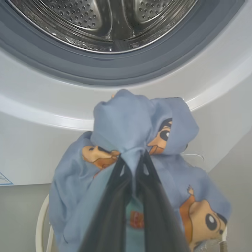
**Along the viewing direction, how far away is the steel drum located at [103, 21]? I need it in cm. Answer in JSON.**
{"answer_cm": 52.0}

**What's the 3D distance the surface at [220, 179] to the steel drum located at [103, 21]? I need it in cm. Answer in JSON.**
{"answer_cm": 59.2}

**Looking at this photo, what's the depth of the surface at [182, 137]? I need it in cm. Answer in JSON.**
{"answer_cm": 13.7}

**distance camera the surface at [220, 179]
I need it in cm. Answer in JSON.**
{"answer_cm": 49.9}

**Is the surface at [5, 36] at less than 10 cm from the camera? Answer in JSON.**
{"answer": false}

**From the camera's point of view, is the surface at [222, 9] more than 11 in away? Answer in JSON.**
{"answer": false}

